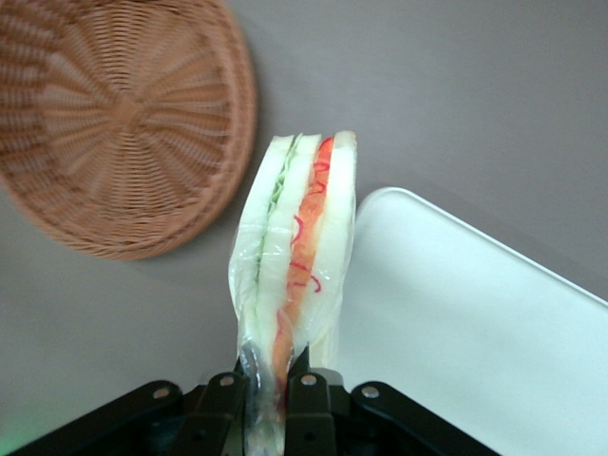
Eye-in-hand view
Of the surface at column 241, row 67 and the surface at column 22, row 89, the surface at column 22, row 89 is lower.
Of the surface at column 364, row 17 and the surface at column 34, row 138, the surface at column 364, row 17 is lower.
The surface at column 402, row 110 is 0cm above the table.
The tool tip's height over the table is 23cm.
